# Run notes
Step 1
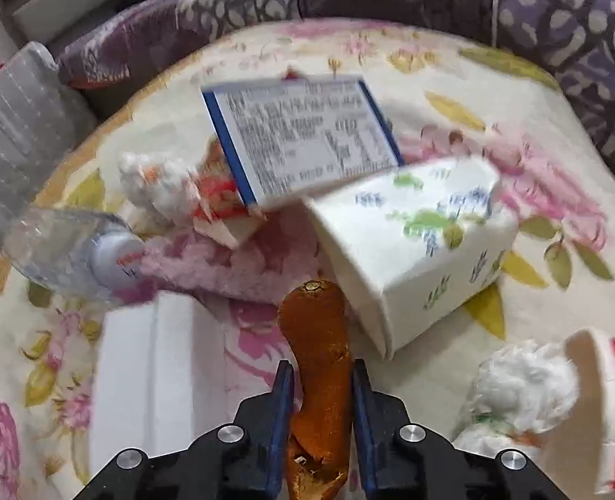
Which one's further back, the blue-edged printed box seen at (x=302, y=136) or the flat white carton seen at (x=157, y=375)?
blue-edged printed box
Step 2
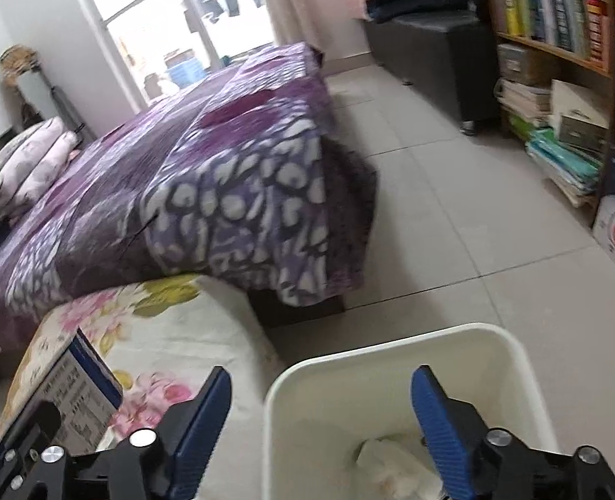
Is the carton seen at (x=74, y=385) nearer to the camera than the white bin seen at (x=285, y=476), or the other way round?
carton
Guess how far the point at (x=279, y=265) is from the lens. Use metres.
0.435
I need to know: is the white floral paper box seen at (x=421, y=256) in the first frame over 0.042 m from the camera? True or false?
True.
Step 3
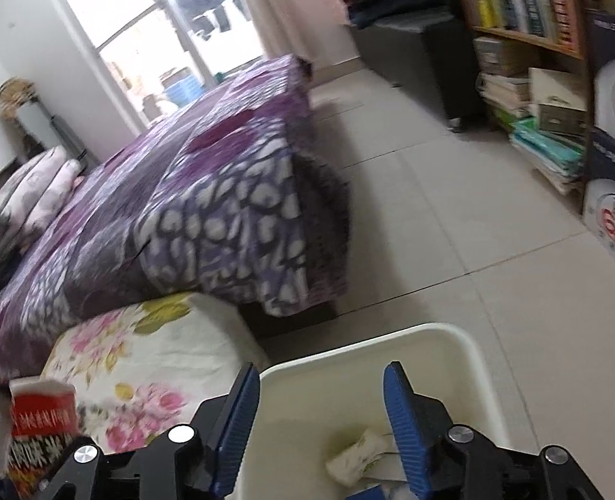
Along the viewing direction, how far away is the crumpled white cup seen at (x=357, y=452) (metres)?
0.362
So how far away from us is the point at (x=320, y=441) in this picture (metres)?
0.370
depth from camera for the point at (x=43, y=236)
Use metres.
1.291
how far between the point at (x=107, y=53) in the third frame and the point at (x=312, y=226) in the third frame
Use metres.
2.671
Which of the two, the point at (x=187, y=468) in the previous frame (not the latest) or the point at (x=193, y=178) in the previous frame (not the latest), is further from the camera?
point at (x=193, y=178) in the previous frame (not the latest)
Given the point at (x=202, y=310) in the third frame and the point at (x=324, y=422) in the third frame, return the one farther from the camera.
point at (x=202, y=310) in the third frame
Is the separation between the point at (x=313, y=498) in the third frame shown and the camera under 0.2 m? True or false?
False.
